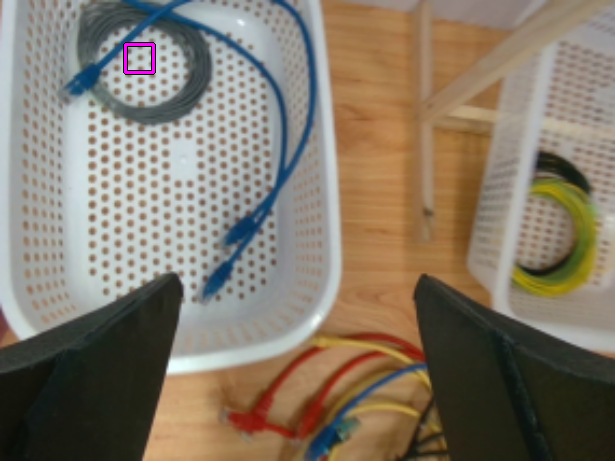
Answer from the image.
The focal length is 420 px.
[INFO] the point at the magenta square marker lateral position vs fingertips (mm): 154 left
